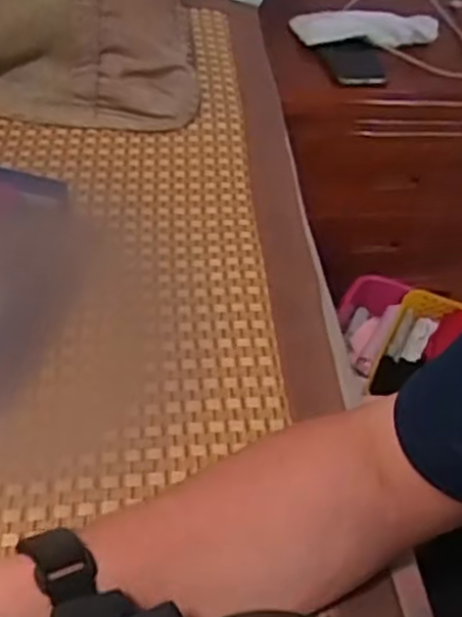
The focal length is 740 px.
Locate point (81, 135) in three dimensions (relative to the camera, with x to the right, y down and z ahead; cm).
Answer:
(-14.7, -16.9, 73.9)

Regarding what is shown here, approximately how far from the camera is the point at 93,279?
583mm

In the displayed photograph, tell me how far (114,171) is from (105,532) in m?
0.411

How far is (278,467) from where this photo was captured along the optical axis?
0.411 meters

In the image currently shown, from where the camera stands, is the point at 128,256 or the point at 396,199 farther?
the point at 396,199

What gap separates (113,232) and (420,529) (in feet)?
1.182

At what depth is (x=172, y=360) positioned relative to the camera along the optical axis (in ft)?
1.795

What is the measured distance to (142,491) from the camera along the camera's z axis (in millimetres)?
466

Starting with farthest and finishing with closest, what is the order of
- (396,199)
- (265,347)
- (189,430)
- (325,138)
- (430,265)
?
(430,265), (396,199), (325,138), (265,347), (189,430)

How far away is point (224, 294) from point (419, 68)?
0.642 metres

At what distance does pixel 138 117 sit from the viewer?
0.753 meters

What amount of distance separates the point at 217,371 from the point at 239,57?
0.482 metres

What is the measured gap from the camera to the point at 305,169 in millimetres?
1088

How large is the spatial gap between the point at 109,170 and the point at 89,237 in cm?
11.7

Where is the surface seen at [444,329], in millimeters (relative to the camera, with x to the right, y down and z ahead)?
(306, 31, 1059)

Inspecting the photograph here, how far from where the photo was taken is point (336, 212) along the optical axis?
1181mm

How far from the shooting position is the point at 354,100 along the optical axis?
3.394ft

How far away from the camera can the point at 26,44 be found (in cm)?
73.7

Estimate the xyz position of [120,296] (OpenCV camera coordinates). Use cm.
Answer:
(-8.6, -0.9, 58.1)

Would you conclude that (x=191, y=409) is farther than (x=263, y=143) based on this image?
No

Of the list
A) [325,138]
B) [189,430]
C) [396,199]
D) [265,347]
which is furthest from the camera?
[396,199]

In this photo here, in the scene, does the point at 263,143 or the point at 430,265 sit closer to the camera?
the point at 263,143

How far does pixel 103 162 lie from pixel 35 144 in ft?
0.239
